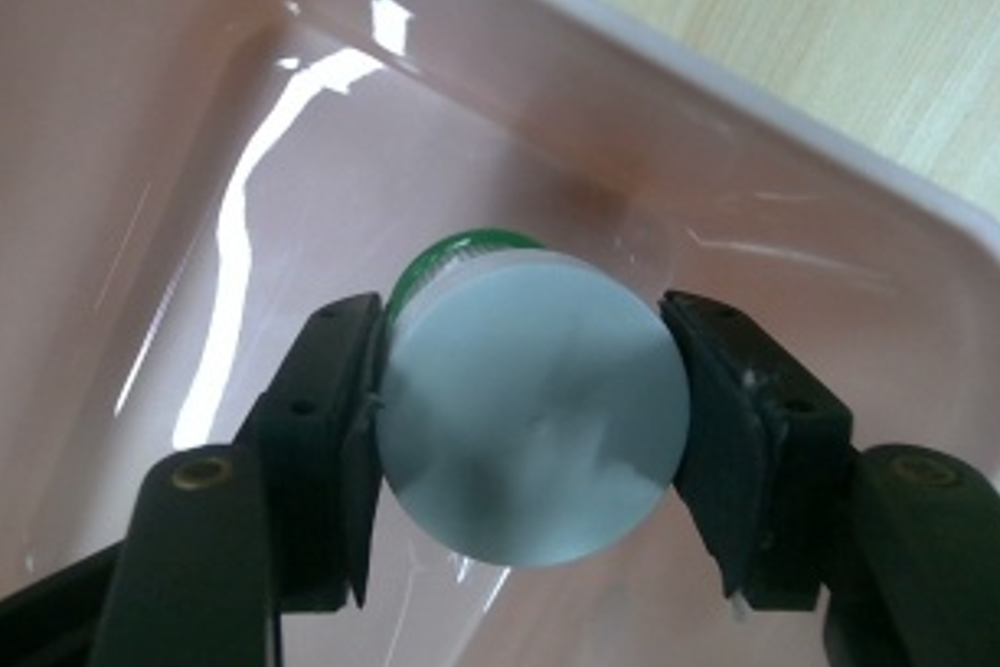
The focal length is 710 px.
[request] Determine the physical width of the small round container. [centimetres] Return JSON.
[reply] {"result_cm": 3.9}
